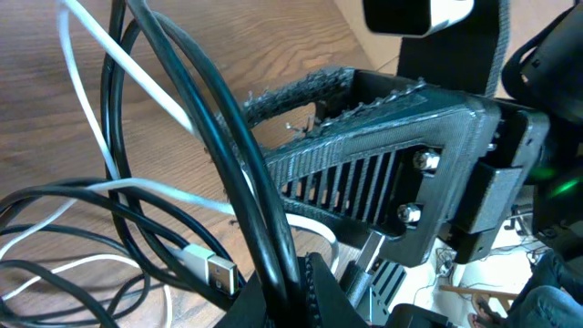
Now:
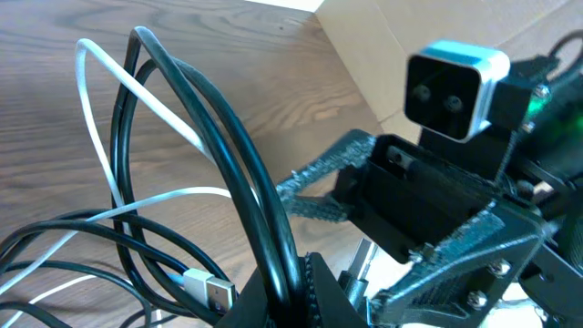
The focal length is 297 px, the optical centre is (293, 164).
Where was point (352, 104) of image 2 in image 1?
[345, 50]
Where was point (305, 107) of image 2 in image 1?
[292, 53]
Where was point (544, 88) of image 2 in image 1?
out of view
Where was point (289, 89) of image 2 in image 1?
[272, 33]
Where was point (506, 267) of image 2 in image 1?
moved
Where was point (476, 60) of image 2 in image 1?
out of view
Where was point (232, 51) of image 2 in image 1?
out of view
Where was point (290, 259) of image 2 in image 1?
on the gripper
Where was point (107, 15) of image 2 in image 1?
out of view
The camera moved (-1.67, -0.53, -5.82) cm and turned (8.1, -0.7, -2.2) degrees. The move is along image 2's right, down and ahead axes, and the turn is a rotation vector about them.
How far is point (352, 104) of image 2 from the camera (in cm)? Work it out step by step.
Same point in image 1: (345, 50)
Lens distortion: small
With the camera's turn undone = (345, 50) rotated by (-8.1, 0.7, 2.2) degrees = (350, 98)
Disparity in y = 98 - 104 = -6 px, too small to triangulate
Depth by eye: about 83.9 cm
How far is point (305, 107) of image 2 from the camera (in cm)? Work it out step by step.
Same point in image 1: (292, 53)
Lens distortion: small
With the camera's turn undone = (292, 53) rotated by (-8.1, 0.7, 2.2) degrees = (299, 99)
Disparity in y = 99 - 107 = -8 px, too small to triangulate
Depth by eye: about 69.7 cm
